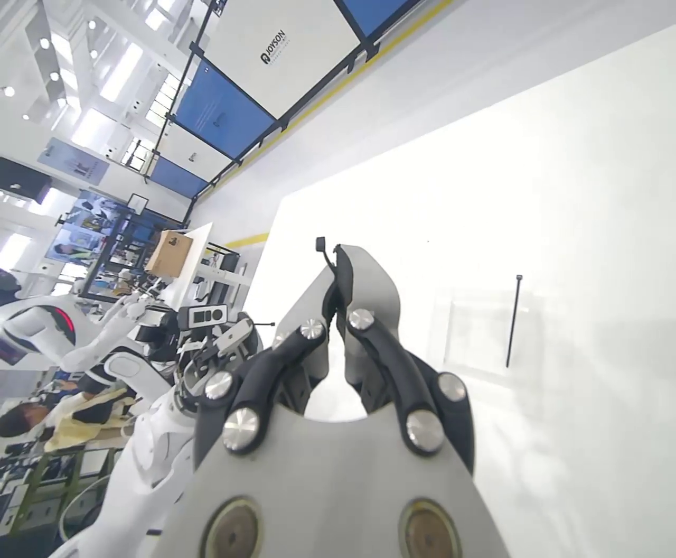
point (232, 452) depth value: 5 cm
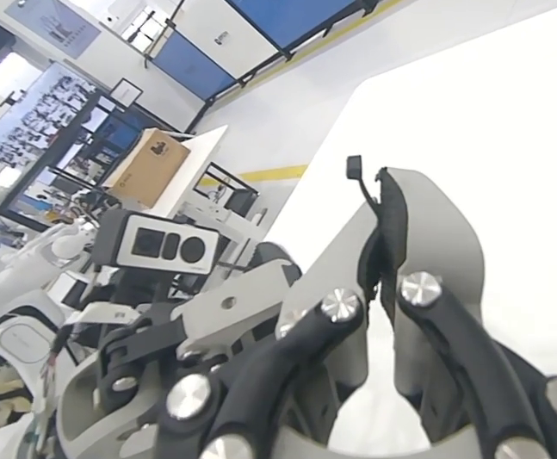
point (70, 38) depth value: 480 cm
